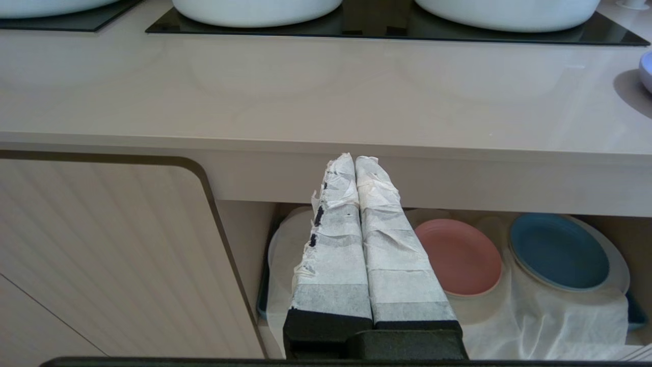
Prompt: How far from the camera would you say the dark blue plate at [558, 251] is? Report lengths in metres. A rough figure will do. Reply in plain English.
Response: The dark blue plate at [558, 251] is at a depth of 0.73 m.

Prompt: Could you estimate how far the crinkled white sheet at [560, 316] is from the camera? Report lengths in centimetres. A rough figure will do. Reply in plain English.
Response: The crinkled white sheet at [560, 316] has a depth from the camera of 65 cm.

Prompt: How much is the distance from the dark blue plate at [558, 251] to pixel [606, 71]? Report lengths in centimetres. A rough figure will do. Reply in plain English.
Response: The distance separating the dark blue plate at [558, 251] and pixel [606, 71] is roughly 43 cm.

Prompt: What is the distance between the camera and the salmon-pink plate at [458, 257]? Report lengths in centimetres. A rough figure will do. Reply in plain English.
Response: The distance between the lens and the salmon-pink plate at [458, 257] is 73 cm.

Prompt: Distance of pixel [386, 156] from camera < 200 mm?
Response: no

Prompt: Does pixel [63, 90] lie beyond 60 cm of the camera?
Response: no

